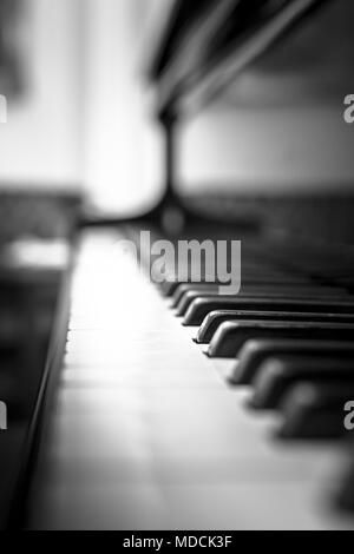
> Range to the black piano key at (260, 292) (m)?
It's roughly 0.586 metres from the lens.
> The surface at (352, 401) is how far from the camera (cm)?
I'd say 38.1 centimetres.
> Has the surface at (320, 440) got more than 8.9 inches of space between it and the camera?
Yes
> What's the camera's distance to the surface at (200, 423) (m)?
Maybe 0.390 metres.
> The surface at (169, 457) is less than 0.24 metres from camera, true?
No
